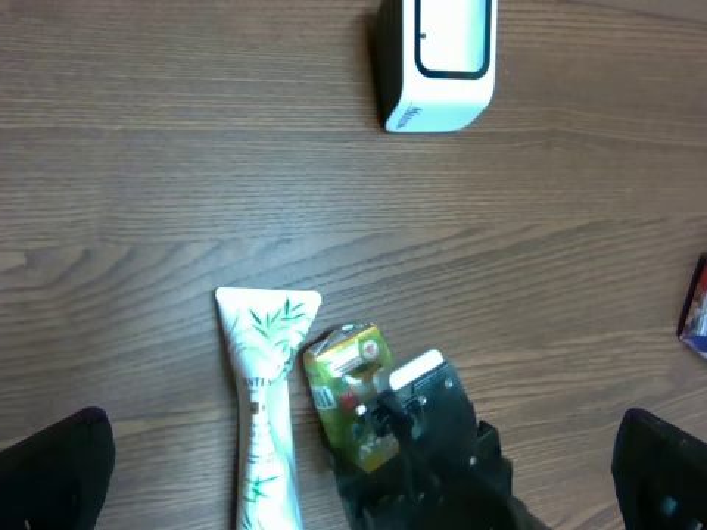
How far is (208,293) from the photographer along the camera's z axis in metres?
0.363

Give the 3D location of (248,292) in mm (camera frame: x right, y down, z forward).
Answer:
(-81, 21, 368)

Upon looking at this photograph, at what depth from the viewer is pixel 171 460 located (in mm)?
339

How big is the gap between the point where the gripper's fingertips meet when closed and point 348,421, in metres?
0.258

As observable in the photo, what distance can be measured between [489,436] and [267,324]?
17.4cm

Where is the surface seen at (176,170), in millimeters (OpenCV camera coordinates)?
(-135, -72, 365)

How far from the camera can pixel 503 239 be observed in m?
0.465

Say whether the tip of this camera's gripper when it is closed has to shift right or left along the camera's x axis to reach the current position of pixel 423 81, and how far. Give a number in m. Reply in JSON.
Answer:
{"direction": "right", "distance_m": 0.056}

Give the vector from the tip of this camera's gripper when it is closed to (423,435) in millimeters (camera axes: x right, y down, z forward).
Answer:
(40, 62, 173)

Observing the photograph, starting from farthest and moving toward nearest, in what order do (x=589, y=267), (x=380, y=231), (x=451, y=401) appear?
(x=589, y=267) > (x=380, y=231) > (x=451, y=401)

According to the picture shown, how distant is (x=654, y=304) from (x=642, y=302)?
1.8 cm

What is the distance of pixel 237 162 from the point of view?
38.3cm

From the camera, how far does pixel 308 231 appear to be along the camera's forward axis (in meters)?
0.396

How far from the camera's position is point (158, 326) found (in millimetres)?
347

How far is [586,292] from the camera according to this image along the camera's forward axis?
1.624 ft

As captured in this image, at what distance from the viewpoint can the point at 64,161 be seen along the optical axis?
1.112ft

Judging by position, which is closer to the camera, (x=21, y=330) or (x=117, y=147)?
(x=21, y=330)

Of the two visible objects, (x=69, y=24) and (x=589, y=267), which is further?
(x=589, y=267)

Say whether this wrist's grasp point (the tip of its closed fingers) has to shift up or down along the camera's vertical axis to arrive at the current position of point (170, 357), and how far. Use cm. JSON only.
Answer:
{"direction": "down", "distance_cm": 3.3}

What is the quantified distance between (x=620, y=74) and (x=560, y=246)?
23.6 cm

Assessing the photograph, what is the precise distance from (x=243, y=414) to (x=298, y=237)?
0.468 ft

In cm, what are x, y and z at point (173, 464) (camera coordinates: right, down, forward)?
(-12.9, 14.2, 33.9)

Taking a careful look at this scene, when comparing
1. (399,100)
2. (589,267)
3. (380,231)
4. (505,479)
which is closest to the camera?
(505,479)

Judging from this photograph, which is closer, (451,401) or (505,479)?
(451,401)

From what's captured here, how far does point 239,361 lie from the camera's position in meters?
0.347

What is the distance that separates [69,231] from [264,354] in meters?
0.161

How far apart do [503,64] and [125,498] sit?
1.669ft
